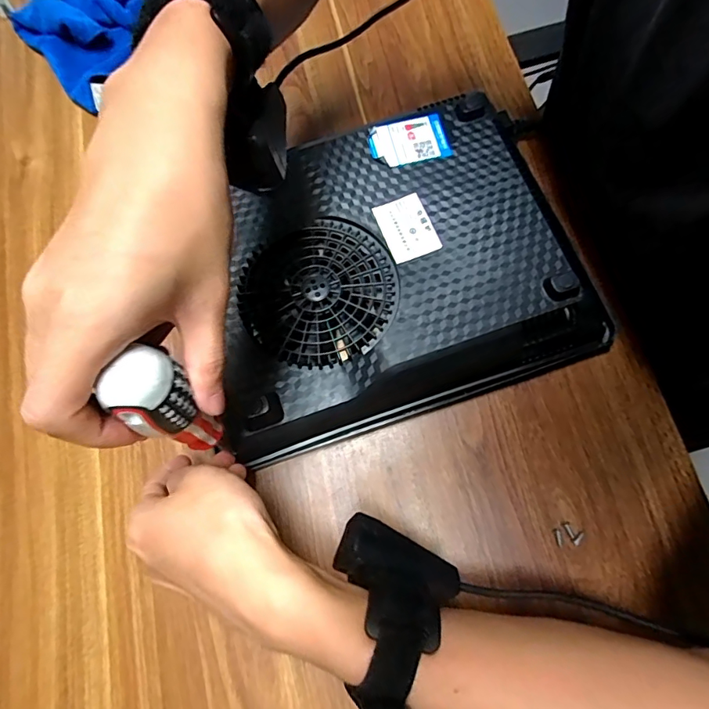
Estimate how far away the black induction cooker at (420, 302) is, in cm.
39.4
